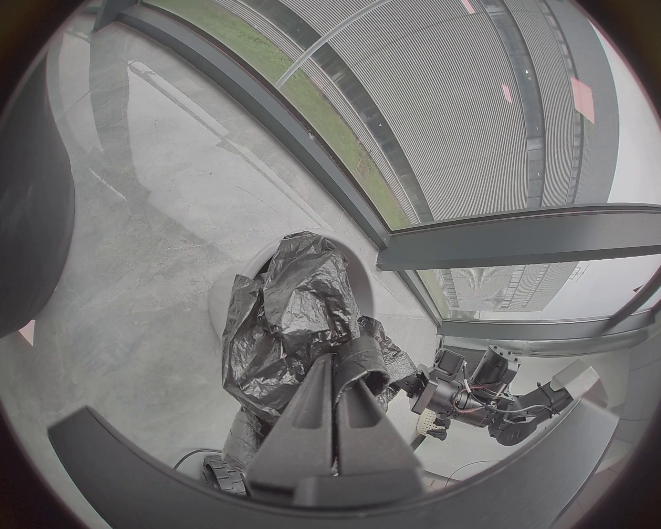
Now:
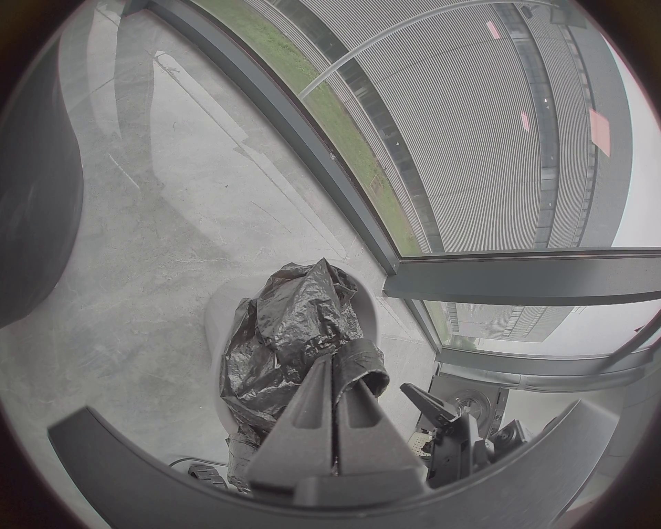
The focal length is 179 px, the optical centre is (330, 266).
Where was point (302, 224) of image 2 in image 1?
[288, 204]
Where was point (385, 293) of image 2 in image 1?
[379, 268]
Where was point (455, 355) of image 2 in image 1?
[457, 327]
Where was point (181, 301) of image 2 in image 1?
[178, 287]
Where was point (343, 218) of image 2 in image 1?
[328, 196]
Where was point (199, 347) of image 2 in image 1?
[199, 331]
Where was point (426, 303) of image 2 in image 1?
[421, 276]
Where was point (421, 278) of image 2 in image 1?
[412, 248]
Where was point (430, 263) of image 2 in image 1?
[420, 233]
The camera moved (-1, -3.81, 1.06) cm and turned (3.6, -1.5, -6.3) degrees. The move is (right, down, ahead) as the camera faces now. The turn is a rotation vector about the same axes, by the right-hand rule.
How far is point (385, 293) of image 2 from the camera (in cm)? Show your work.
In image 1: (379, 268)
Lens distortion: small
With the camera's turn undone = (379, 268) rotated by (-3.6, 1.5, 6.3) degrees = (383, 285)
Disparity in y = 285 − 293 = -8 px, too small to triangulate
Depth ≈ 75.0 cm
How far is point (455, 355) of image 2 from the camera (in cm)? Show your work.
In image 1: (457, 327)
Lens distortion: too large to triangulate
Depth ≈ 148.6 cm
